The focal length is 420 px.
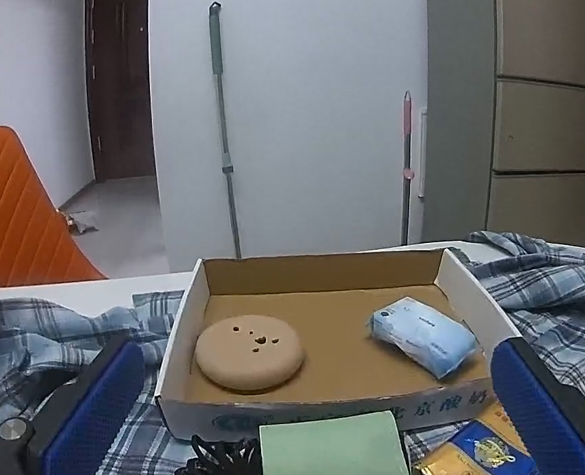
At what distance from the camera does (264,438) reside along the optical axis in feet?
0.638

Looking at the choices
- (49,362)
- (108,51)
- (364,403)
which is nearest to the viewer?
(364,403)

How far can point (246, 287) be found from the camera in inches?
15.67

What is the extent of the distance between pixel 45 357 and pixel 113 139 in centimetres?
399.5

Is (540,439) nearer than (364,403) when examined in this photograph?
Yes

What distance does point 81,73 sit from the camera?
11.281 ft

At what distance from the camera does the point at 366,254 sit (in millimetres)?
391

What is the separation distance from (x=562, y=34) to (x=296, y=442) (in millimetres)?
1162

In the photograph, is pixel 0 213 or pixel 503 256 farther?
pixel 0 213

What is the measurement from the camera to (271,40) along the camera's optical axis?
4.143 feet

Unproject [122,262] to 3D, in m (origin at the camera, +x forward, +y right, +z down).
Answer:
(2.285, -0.989, 0.150)

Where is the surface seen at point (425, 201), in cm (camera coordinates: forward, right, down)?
(148.8, 49.0, -13.0)

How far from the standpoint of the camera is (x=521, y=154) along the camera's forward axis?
968mm

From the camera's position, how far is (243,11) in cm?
121.6

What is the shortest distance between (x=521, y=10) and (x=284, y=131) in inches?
33.40

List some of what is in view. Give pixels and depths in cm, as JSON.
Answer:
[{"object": "white table", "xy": [62, 288], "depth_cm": 43.2}, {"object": "mop", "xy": [224, 128], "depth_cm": 133.8}, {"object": "shallow cardboard box", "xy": [189, 304], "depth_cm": 32.5}, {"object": "fridge", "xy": [543, 32], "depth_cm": 84.4}, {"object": "light blue tissue pack", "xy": [421, 334], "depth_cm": 29.1}]

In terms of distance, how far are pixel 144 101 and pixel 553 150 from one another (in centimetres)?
358.0

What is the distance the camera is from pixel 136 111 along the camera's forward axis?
367.3 cm
